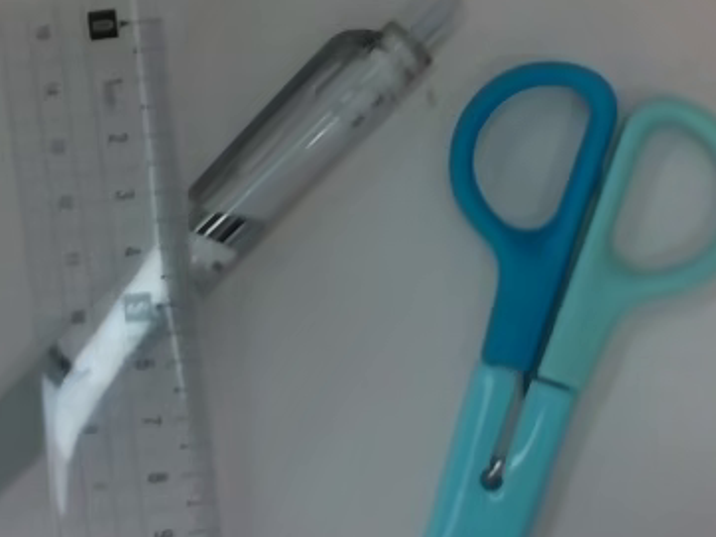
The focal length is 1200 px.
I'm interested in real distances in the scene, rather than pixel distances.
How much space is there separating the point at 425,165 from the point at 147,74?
5.2 cm

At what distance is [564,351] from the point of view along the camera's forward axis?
0.672ft

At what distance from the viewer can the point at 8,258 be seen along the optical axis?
227 millimetres

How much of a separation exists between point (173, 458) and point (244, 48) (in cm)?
7.7

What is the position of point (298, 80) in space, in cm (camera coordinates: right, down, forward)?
(-1.1, -3.4, 21.7)

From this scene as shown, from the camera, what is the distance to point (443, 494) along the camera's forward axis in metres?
0.21

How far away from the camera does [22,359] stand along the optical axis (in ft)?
0.74

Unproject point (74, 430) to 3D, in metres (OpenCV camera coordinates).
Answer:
(-0.051, 0.029, 0.217)

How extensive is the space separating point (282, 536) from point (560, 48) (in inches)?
3.97

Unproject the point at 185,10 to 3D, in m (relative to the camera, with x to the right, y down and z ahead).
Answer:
(-0.032, -0.049, 0.228)

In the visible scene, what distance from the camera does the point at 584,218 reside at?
20.9 centimetres

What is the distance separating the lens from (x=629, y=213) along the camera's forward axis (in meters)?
0.21

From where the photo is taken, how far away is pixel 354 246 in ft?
0.72

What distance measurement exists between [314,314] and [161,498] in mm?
43

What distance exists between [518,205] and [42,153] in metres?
0.09

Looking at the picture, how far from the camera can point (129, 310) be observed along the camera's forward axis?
0.21 m

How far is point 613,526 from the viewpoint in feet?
0.68

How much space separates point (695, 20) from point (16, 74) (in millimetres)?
121
